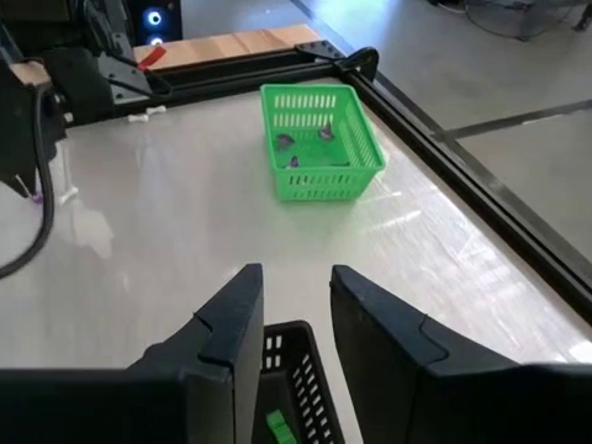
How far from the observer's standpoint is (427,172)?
486 mm

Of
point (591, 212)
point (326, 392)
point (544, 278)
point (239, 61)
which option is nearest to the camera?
point (326, 392)

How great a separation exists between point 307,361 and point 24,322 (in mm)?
230

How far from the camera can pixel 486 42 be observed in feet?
9.160

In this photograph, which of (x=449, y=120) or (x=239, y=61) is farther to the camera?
(x=449, y=120)

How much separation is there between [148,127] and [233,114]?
11.0cm

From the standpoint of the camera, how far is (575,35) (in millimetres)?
2993

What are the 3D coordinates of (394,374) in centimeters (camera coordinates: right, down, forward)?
(1.7, 2.6, 7.0)

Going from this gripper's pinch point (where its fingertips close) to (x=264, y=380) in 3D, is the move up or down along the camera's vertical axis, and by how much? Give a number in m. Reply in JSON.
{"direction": "down", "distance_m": 0.101}

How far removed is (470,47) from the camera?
2712 mm

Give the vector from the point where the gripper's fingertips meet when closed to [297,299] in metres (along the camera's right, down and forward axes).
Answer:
(-0.002, 0.050, 0.243)

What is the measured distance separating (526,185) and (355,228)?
1713 millimetres

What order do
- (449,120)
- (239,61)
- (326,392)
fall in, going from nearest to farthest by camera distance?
(326,392) < (239,61) < (449,120)

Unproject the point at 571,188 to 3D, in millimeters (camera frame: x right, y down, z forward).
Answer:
(1217, -151, 1850)

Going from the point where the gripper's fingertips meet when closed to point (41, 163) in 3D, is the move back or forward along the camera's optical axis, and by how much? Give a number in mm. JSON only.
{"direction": "forward", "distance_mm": 140}

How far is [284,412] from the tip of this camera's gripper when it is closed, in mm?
211

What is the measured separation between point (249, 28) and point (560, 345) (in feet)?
8.679

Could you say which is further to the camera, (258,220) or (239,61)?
(239,61)

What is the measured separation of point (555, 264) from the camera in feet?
1.300

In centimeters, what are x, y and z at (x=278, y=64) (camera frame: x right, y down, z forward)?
(-2.8, -23.8, 60.5)

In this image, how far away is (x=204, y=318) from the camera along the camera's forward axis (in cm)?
7.3

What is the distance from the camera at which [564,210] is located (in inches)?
68.71

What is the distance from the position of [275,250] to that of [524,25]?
330.6 centimetres

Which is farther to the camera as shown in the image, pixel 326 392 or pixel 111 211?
pixel 111 211

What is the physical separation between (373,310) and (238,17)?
2.948 metres

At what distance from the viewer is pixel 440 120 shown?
2095mm

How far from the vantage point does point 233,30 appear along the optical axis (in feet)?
8.278
